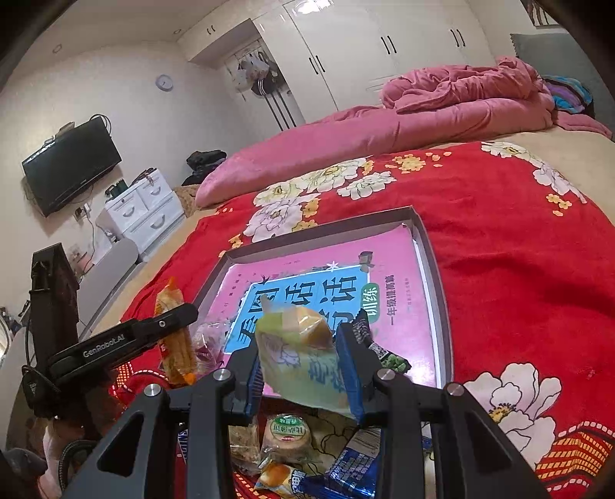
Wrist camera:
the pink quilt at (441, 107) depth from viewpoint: 46.7 cm.
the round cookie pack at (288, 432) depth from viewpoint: 14.3 cm.
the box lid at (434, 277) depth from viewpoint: 19.0 cm.
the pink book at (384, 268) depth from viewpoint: 25.0 cm.
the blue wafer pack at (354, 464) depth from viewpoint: 10.2 cm.
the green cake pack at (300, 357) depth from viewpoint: 9.7 cm.
